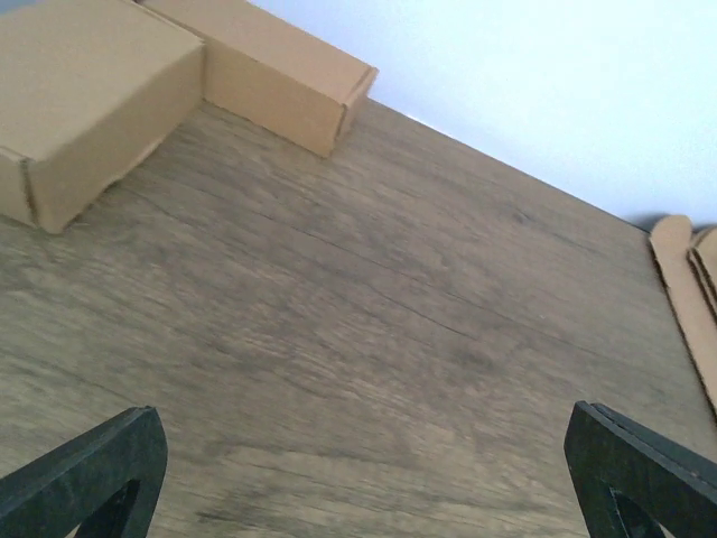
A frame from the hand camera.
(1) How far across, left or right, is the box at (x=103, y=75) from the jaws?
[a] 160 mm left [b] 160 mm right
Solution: [a]
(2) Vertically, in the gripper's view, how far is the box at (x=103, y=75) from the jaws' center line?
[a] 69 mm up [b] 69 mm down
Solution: [a]
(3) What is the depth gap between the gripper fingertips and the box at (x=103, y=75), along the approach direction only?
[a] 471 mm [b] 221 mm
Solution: [b]
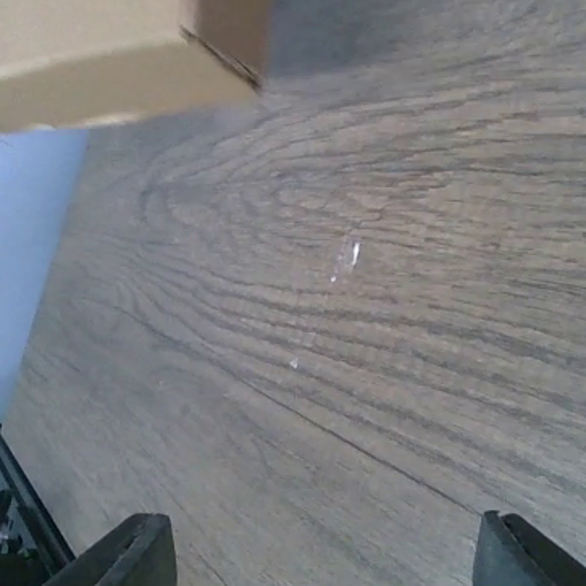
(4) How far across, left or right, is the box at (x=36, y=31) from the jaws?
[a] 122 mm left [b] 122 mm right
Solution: [a]
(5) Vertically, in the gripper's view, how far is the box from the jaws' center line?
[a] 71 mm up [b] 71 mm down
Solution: [a]
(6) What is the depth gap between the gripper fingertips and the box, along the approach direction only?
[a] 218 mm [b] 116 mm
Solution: [a]
